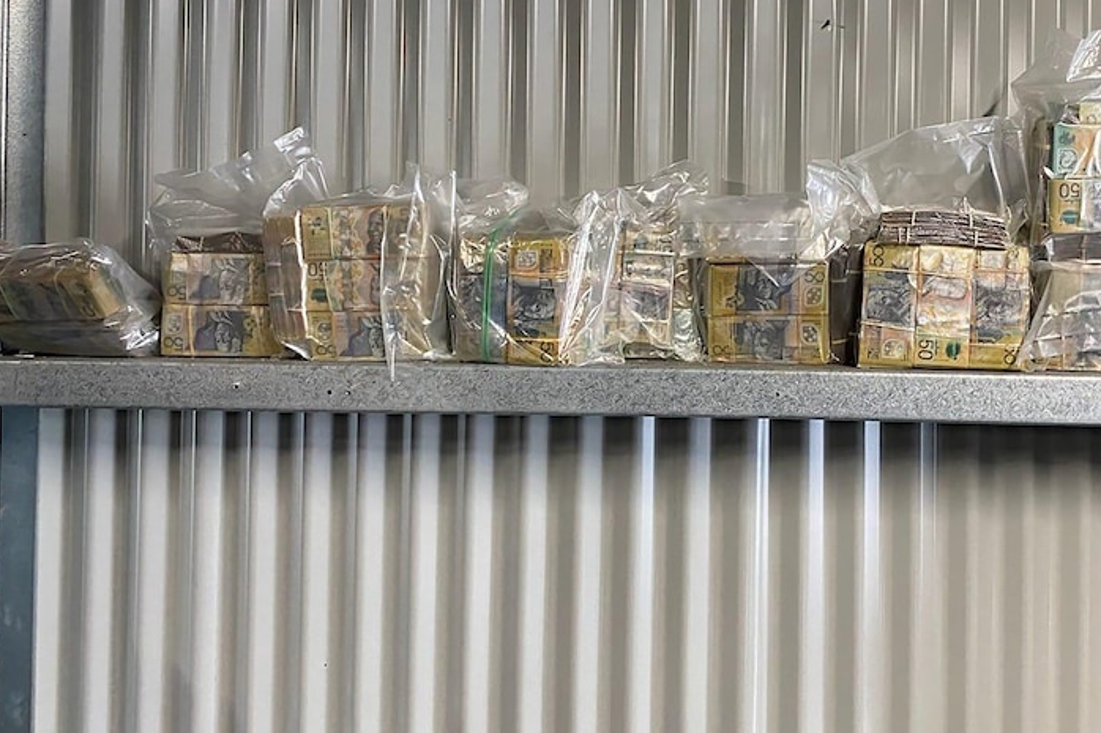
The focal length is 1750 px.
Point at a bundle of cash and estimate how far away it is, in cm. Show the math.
Location: (944, 306)
Opposite edges: (863, 309), (1027, 303)
Size in the image = √((1027 - 863)² + (309 - 303)²) = 164 px
Physical size ≈ 18.9 cm
Depth = focal length × physical size / size in the image = 1750 × 18.9 / 164 = 201.7 cm
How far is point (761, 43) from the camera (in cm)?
220.3
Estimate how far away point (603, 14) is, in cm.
221.1
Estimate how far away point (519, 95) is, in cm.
221.8
